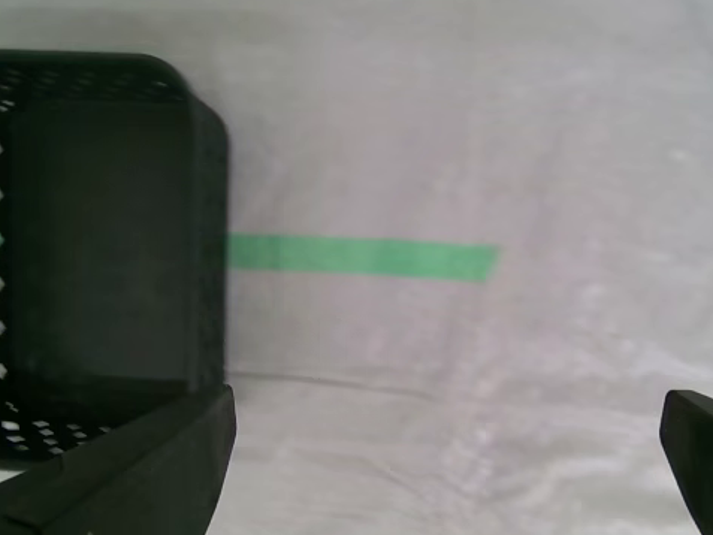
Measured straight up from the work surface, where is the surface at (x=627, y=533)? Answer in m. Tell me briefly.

Its height is 0.000 m.

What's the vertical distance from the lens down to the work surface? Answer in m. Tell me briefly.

The camera is at 0.309 m.

